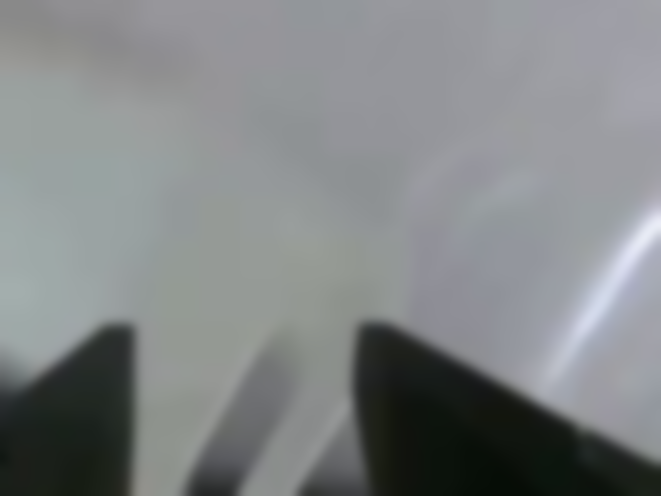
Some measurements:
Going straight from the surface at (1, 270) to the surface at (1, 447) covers 16 cm.
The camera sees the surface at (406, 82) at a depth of 25 cm.
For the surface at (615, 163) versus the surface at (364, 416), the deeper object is the surface at (615, 163).
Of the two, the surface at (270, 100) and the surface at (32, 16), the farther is the surface at (270, 100).
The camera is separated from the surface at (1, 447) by 7 cm.
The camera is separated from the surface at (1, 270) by 22 cm.
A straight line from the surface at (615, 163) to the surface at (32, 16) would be 20 cm long.
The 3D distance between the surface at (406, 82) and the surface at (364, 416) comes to 16 cm.
